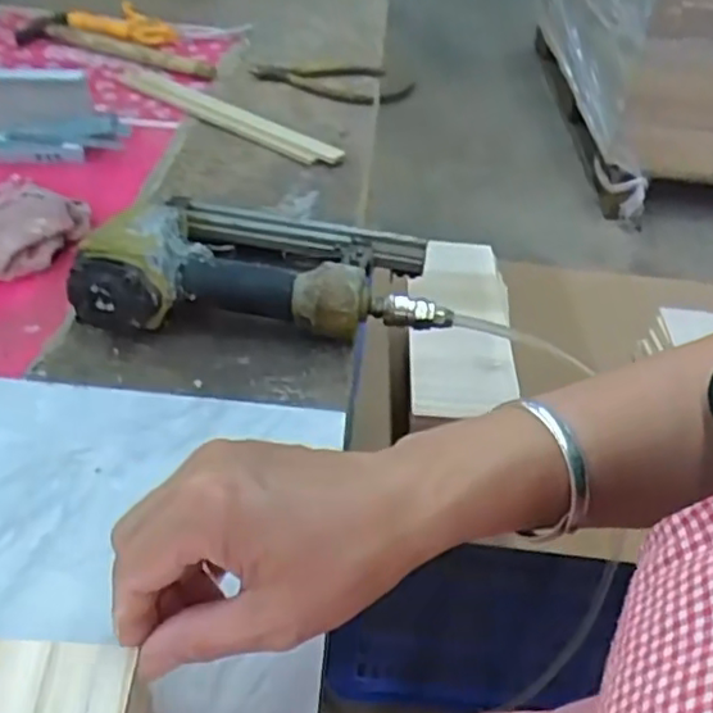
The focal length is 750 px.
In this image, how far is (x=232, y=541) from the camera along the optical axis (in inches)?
10.30

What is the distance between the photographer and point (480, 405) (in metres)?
0.68

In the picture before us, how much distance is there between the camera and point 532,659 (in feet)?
3.35

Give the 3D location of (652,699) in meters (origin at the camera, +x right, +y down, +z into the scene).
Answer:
(0.067, 0.078, 0.171)

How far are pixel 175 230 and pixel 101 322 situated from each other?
0.283 ft

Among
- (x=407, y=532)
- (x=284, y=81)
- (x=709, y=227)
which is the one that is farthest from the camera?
(x=709, y=227)

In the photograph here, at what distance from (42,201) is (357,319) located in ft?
0.90

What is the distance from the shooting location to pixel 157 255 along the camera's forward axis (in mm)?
495

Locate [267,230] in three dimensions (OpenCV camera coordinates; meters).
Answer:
(-0.070, -0.100, 0.594)

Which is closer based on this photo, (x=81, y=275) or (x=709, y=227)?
(x=81, y=275)

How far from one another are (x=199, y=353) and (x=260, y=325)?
0.154 feet

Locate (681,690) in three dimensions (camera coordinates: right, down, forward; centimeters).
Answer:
(7.1, 7.3, 16.5)

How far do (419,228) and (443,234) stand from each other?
91mm

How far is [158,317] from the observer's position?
0.51 meters

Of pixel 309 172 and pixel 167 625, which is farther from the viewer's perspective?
pixel 309 172

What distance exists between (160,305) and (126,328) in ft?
0.10

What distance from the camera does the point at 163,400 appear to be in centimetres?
46.8

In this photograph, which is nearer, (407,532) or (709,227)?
(407,532)

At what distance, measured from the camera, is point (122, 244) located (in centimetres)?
50.0

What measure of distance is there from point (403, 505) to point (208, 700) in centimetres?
14.1

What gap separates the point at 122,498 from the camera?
0.41m

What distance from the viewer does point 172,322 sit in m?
0.54

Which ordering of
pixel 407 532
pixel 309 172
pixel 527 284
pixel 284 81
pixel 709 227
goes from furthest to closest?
1. pixel 709 227
2. pixel 527 284
3. pixel 284 81
4. pixel 309 172
5. pixel 407 532
